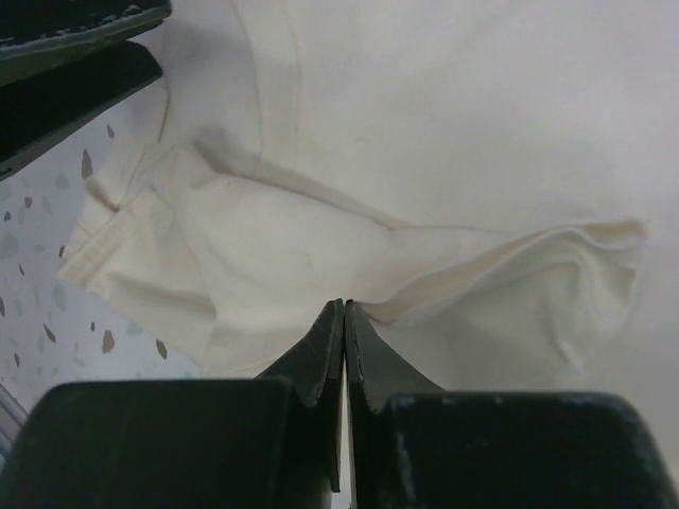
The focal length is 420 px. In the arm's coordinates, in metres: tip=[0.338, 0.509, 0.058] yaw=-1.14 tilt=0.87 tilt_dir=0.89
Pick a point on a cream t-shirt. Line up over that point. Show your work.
Cream t-shirt: pixel (477, 128)
Spot straight below the gripper: (375, 297)
Error right in the picture ≈ 0.038 m
Error up in the picture ≈ 0.066 m
Picture right, in the arm's axes = (cos(yaw), sin(yaw)) = (cos(-1.14), sin(-1.14)) = (0.418, -0.909)
Picture up, in the arm's axes = (-sin(yaw), cos(yaw)) = (0.909, 0.418)
Move = error right × picture right + error up × picture up = 0.038 × (0.418, -0.909) + 0.066 × (0.909, 0.418) = (0.076, -0.007) m
New position = tip + move = (0.338, 0.509) + (0.076, -0.007) = (0.414, 0.502) m
Length of the move = √(0.076² + (-0.007)²) = 0.076 m
Lined up already (within 0.02 m)? 0.076 ≥ 0.02, so no
